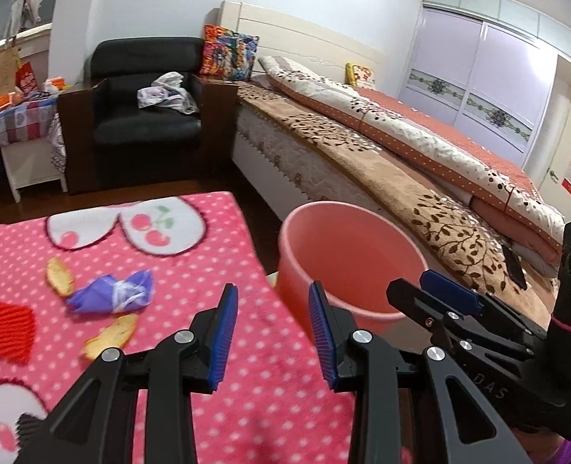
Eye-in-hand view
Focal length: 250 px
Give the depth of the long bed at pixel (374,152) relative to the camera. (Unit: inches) 30.1
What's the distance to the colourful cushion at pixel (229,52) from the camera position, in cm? 126.7
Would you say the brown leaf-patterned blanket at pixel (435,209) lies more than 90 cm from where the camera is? no
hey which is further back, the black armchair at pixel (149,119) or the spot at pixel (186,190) spot at pixel (186,190)
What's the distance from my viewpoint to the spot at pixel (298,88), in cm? 113.8
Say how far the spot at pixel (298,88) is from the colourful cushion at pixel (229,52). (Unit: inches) 23.1
